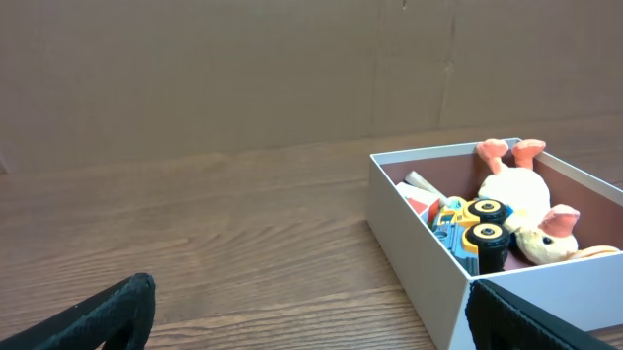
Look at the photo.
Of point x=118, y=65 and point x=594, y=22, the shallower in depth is point x=118, y=65.
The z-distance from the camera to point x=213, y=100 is 557 mm.
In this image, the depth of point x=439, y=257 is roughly 231 mm.
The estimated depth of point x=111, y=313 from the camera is 75 mm.
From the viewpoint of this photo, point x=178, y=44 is 506 mm away.
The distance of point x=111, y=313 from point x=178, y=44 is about 520 mm.
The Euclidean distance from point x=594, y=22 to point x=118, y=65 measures 862 mm.
